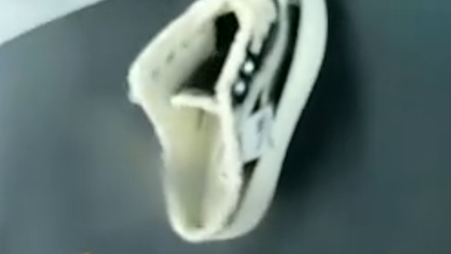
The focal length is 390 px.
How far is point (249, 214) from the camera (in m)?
0.297
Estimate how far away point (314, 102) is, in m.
0.319
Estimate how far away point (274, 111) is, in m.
0.292
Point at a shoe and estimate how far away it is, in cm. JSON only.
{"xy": [223, 82], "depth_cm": 23.8}
